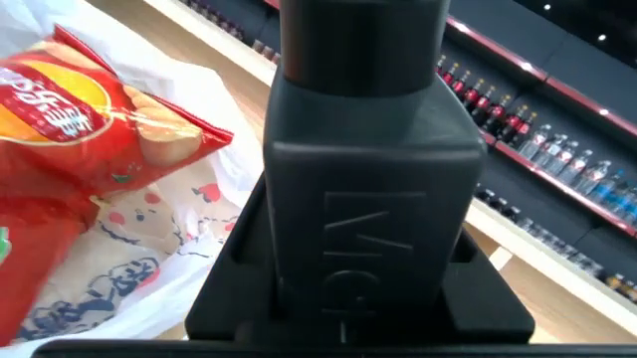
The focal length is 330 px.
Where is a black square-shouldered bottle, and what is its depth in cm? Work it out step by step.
Location: (374, 152)
Endpoints: (265, 160), (482, 160)
Apparent size = 482 − 265 = 217 px
Physical size ≈ 3.3 cm
Depth = focal length × physical size ÷ apparent size = 330 × 3.3 ÷ 217 = 5.0 cm
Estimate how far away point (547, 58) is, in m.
1.580
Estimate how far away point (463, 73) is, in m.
1.694
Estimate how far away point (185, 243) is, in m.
0.277
